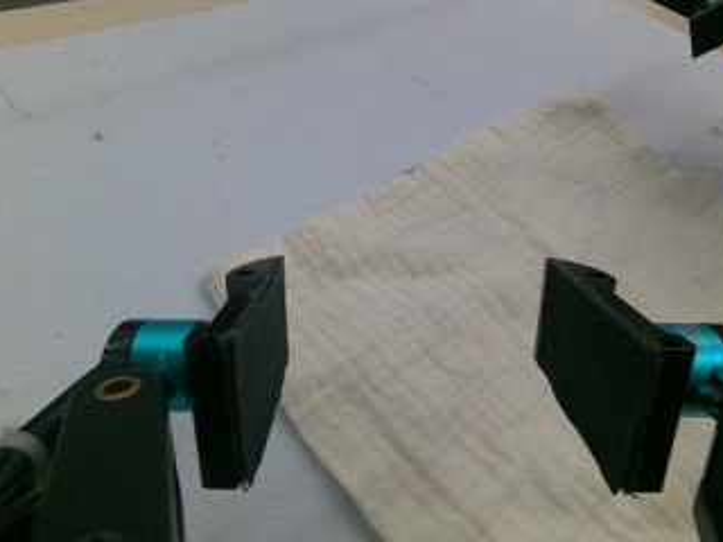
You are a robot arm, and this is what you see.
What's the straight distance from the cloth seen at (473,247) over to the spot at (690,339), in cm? Measured point to point, the cloth seen at (473,247) and the spot at (690,339) are 16.2 centimetres apart.
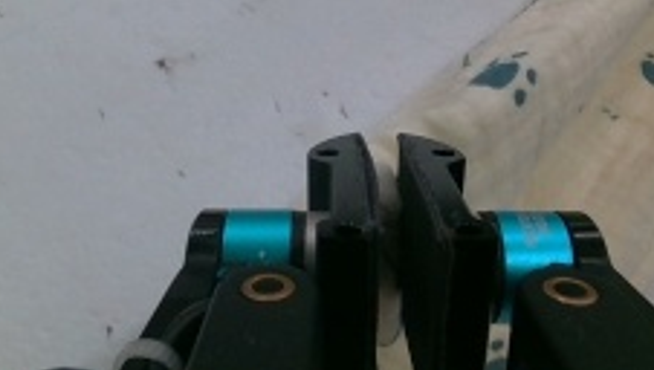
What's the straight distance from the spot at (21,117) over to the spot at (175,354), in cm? Measured point to point, the spot at (21,117) and the spot at (175,354) are 13.6 centimetres apart.
